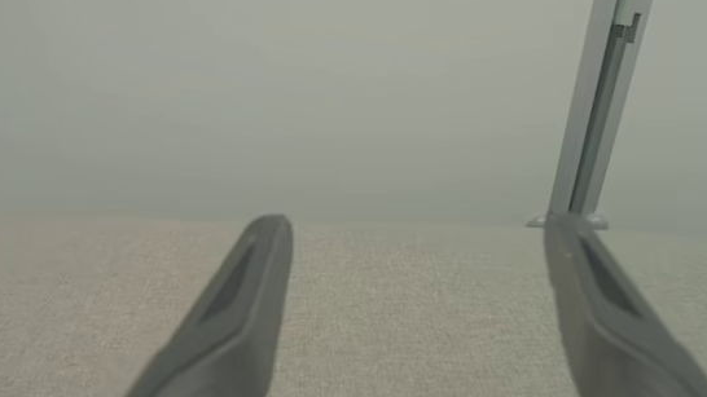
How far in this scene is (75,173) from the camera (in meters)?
0.740

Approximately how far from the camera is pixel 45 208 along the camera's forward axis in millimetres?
754

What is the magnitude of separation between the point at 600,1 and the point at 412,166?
0.947 feet

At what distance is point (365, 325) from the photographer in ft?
1.176

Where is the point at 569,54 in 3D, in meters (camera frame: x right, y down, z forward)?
(0.249, -0.165, 0.713)

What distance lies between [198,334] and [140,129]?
0.678 meters

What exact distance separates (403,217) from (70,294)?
45.8cm

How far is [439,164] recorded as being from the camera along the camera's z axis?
76.5 cm

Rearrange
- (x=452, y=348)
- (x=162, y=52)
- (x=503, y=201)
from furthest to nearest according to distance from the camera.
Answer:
(x=503, y=201) > (x=162, y=52) > (x=452, y=348)

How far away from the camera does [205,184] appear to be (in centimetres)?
75.6

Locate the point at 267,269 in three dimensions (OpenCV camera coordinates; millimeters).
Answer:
(-12, 10, 95)

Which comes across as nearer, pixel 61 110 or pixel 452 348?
pixel 452 348

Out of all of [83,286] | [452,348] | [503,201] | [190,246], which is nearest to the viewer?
[452,348]

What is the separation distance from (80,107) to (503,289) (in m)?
0.511

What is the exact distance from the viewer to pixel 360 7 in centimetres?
67.4

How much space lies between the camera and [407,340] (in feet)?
1.140

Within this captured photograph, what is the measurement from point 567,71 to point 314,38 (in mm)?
295

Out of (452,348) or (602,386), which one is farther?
(452,348)

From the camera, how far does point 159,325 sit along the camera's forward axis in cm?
35.9

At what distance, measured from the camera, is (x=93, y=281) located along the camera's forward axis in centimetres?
40.1

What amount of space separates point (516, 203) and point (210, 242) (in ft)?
1.482

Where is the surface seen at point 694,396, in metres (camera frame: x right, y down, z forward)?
(0.037, 0.022, 0.069)

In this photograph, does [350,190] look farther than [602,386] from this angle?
Yes
